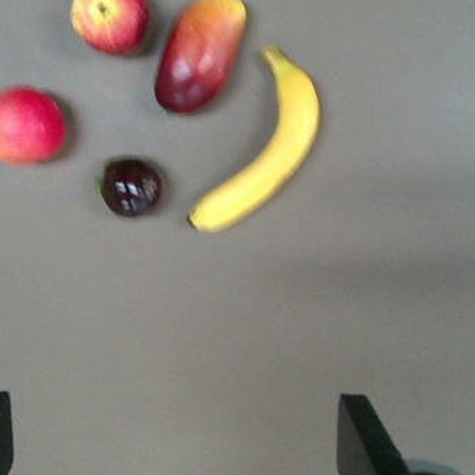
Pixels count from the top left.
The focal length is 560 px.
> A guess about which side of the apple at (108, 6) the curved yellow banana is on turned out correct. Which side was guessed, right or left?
Right
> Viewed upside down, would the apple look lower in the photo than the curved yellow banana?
Yes
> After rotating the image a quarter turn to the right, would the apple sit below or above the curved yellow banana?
Above
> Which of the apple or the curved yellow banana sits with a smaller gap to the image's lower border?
The curved yellow banana
